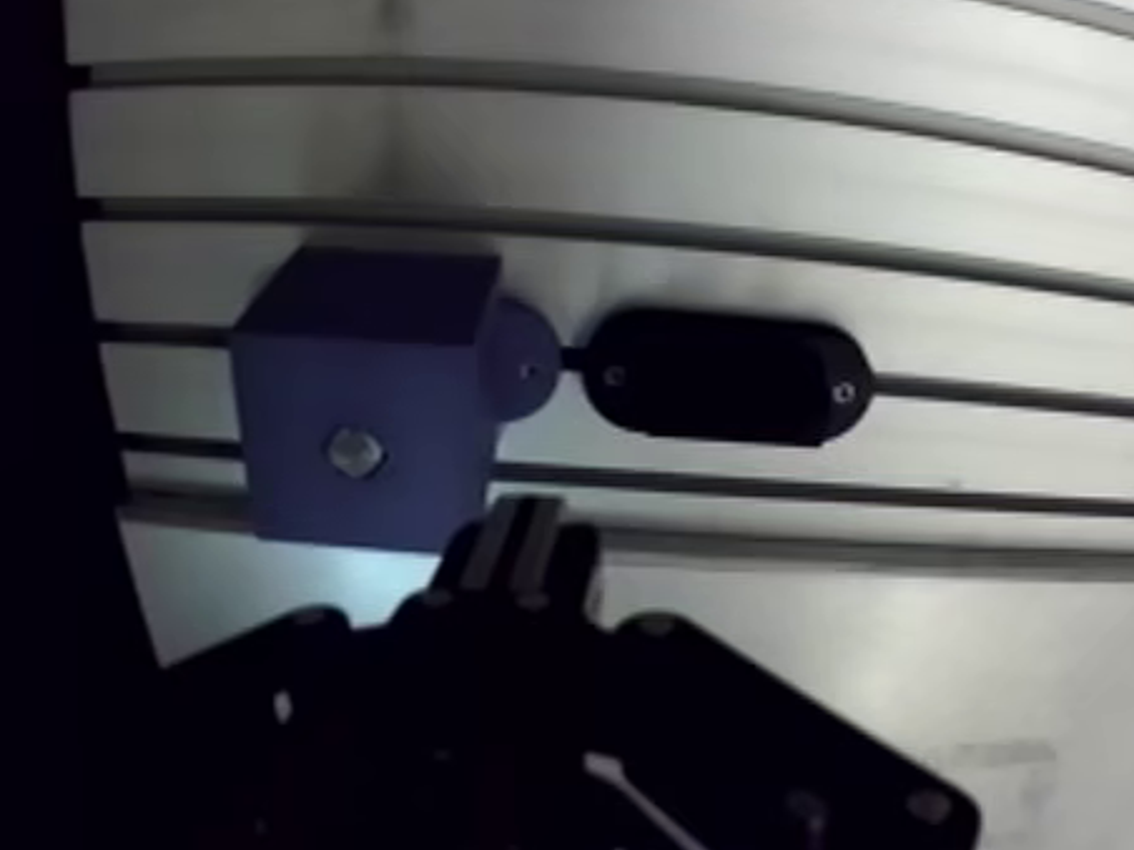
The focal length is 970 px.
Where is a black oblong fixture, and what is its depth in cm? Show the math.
Position in the image: (693, 374)
Endpoints: (579, 365), (872, 391)
Size in the image = √((872 - 579)² + (391 - 365)²) = 294 px
True size ≈ 10.4 cm
Distance from the camera = focal length × true size / size in the image = 970 × 10.4 / 294 = 34.3 cm
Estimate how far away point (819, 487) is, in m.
0.383
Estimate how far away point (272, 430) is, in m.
0.269
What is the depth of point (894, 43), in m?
0.290
